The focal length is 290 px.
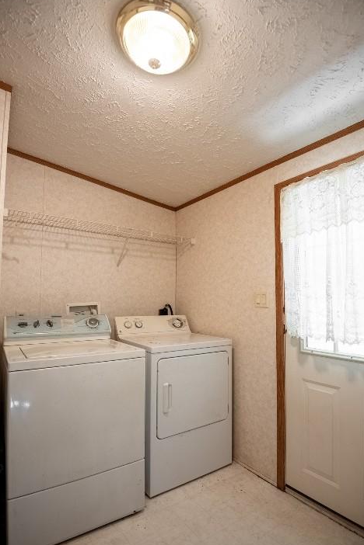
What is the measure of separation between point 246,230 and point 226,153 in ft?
2.05

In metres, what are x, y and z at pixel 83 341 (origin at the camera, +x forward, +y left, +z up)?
(2.19, 0.73, -0.52)

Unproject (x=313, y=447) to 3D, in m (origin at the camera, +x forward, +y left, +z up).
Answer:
(1.87, -0.84, -1.13)

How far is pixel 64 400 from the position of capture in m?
1.59

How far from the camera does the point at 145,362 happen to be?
1.91 m

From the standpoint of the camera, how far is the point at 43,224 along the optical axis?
2.46 m

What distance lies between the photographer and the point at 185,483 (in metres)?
2.09

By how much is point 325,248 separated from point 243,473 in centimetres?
179

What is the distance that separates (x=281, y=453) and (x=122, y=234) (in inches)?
87.8

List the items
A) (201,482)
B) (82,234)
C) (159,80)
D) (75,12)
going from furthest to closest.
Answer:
(82,234), (201,482), (159,80), (75,12)

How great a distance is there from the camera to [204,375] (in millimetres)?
2191

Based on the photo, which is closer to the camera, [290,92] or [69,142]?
[290,92]

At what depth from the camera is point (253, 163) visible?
227 centimetres

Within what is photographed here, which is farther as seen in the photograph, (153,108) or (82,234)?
(82,234)

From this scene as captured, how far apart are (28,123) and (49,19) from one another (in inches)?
34.8

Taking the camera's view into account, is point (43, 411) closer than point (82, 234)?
Yes

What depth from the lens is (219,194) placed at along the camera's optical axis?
2.72m

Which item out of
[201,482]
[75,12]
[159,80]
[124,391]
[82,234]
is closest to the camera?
[75,12]

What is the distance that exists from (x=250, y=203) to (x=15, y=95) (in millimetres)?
1721

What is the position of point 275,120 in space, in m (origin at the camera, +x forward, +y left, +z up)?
(1.76, -0.56, 0.91)

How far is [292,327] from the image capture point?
194 centimetres

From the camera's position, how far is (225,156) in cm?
220

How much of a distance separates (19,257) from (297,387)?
2289 millimetres
